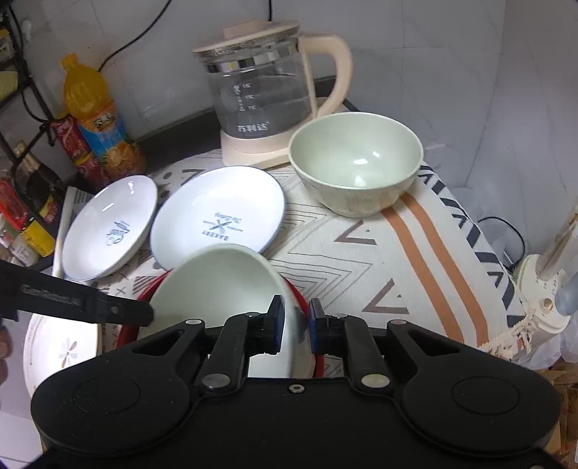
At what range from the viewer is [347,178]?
1.121ft

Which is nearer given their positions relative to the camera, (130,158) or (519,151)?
(130,158)

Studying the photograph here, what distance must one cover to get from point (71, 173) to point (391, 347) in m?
0.606

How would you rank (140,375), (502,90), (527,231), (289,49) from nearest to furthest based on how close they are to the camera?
(140,375)
(289,49)
(502,90)
(527,231)

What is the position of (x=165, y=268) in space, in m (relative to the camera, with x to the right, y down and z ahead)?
(-0.133, 0.037, 0.269)

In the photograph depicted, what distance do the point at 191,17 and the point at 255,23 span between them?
16.2cm

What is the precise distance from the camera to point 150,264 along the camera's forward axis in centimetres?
31.2

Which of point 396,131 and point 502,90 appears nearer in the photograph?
point 396,131

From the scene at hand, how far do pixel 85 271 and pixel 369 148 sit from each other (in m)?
0.435

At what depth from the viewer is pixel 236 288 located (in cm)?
19.0

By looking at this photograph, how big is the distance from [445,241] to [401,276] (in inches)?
2.70

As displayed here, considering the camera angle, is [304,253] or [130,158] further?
[130,158]

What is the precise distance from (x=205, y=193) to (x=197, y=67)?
0.832 ft

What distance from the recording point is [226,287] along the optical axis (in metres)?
0.191

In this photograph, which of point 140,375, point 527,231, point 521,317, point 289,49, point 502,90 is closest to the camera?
point 140,375

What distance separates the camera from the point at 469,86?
0.558m

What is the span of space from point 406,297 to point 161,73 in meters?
0.508

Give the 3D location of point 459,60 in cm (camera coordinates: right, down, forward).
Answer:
(43.8, -45.5, 49.0)

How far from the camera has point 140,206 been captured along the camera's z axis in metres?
0.368

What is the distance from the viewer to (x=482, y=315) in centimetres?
20.7

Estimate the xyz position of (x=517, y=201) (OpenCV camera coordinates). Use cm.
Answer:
(75.7, -11.2, 65.6)

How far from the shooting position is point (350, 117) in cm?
31.6

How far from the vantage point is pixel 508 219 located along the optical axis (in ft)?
2.364
